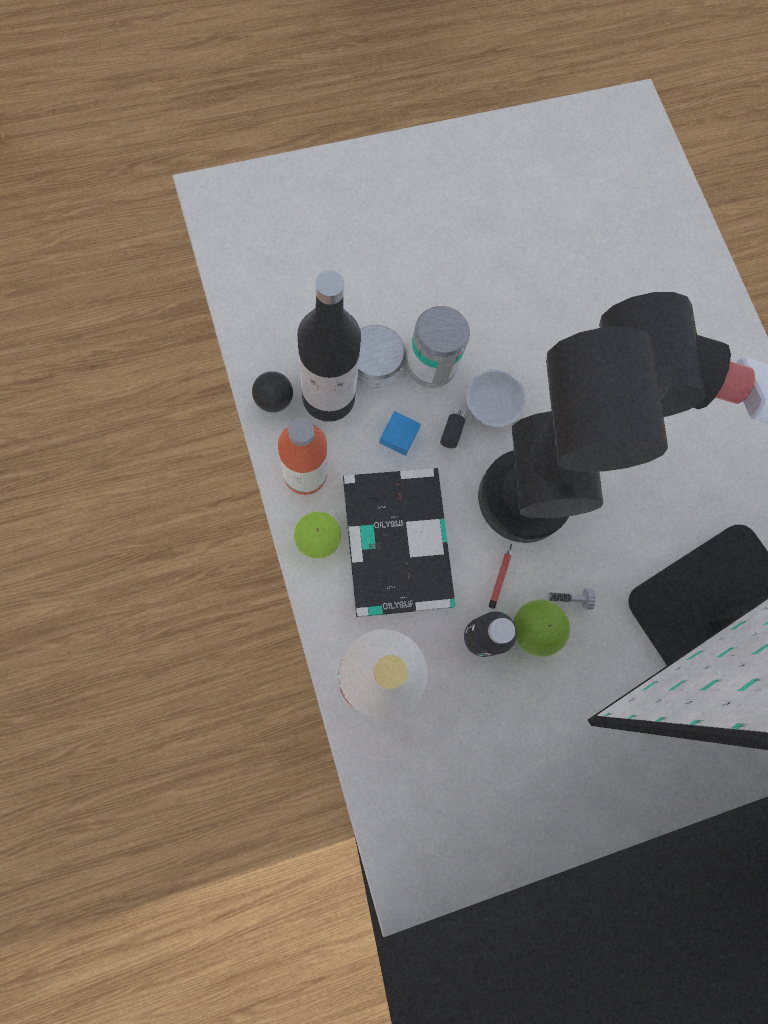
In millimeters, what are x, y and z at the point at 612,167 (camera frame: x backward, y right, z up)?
(-1174, 370, 558)

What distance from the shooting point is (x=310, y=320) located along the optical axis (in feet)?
2.701

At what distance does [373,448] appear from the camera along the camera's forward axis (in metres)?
1.029

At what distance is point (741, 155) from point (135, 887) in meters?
2.485

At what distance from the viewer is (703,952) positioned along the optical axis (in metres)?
0.615

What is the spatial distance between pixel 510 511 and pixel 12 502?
1.277m

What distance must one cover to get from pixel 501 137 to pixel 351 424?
55.2 centimetres

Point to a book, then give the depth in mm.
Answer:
(398,542), 985 mm

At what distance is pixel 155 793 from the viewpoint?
1.586 m

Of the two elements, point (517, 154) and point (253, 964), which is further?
point (253, 964)

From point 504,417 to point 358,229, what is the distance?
37.0 cm

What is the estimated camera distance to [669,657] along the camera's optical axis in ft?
3.216

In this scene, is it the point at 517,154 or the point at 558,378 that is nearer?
the point at 558,378

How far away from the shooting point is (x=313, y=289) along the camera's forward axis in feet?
3.546

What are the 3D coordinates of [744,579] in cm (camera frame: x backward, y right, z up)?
(-101.5, 50.5, -9.4)

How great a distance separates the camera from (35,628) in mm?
1649

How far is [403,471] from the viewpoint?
1.009 m

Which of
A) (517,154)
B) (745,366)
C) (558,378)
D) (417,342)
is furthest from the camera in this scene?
(517,154)
